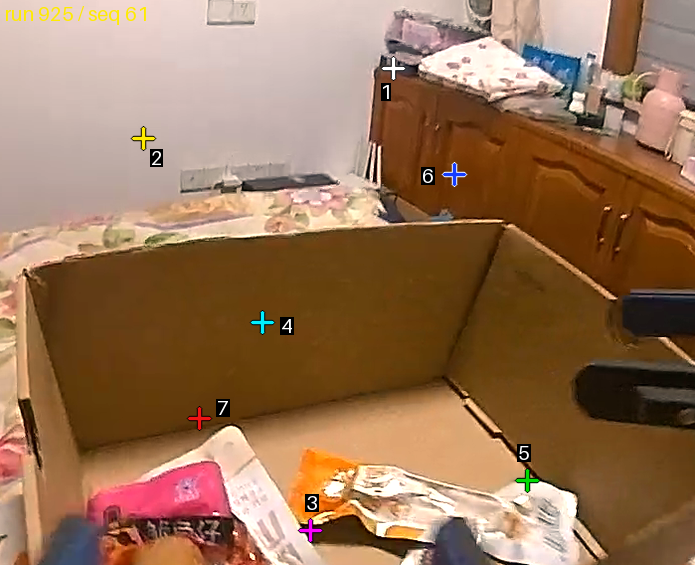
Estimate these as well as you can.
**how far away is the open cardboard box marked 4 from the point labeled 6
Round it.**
About 175 centimetres.

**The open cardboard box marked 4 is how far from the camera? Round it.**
About 35 centimetres.

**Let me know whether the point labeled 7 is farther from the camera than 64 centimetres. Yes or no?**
No.

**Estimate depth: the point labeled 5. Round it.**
About 36 centimetres.

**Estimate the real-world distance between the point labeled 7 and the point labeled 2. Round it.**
About 179 centimetres.

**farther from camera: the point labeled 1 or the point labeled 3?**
The point labeled 1.

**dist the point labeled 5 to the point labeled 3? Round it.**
About 15 centimetres.

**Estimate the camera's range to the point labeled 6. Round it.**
About 201 centimetres.

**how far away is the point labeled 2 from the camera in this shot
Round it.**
About 195 centimetres.

